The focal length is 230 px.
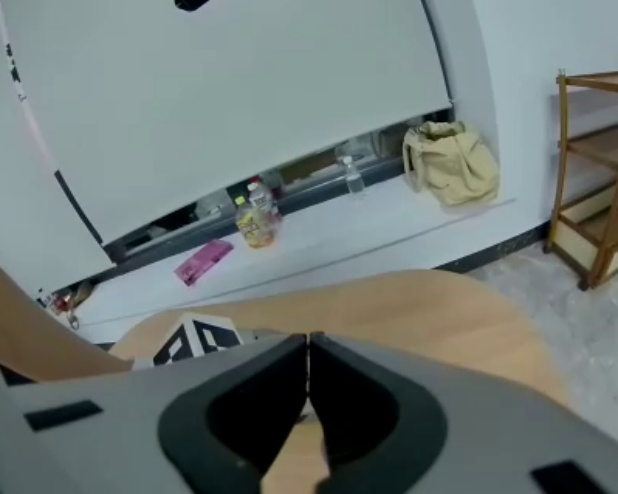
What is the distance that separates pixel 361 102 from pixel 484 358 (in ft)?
2.550

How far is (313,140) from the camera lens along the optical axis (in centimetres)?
76.7

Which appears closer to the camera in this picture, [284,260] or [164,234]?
[284,260]

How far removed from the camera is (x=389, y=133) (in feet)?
3.197

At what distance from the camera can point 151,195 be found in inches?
33.81

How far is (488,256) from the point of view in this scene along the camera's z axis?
33.18 inches

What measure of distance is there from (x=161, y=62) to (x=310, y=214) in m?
0.805

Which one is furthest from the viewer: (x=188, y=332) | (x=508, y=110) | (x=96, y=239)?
(x=96, y=239)

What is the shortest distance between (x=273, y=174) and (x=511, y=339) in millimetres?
1056

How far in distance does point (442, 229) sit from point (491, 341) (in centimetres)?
56.3

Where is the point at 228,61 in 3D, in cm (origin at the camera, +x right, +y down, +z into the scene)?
(-26.6, -60.5, 60.8)

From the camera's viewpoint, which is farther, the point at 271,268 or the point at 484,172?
the point at 271,268

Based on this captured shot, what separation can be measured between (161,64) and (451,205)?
108.2 cm

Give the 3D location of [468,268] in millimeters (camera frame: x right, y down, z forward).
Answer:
(662, 101, 874)

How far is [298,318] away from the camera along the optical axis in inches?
17.96

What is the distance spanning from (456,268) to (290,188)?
0.822 m

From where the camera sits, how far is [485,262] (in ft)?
2.824

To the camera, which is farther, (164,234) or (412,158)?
(164,234)

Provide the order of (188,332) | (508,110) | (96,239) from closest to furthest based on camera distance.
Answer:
1. (188,332)
2. (508,110)
3. (96,239)

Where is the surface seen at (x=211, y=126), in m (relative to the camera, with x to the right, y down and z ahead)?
(-0.346, -0.422, 0.724)

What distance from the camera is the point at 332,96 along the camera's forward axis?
2.255ft

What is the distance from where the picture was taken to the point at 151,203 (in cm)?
87.8

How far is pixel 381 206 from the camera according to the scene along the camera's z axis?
0.801 m
